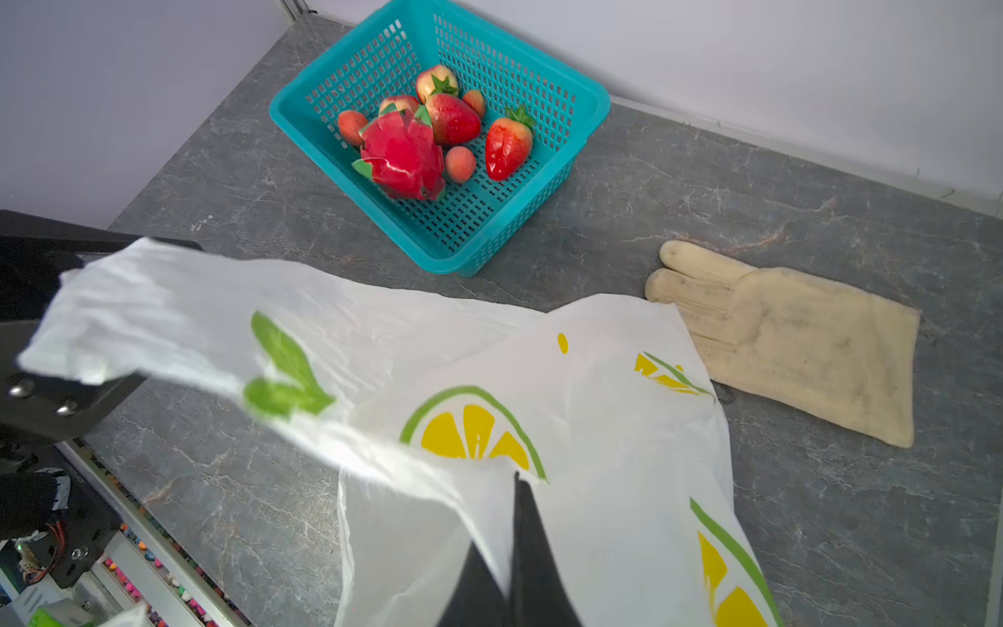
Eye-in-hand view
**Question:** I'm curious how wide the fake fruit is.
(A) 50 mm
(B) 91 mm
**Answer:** B

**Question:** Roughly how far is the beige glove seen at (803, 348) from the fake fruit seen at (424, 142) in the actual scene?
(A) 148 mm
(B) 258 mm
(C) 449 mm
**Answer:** C

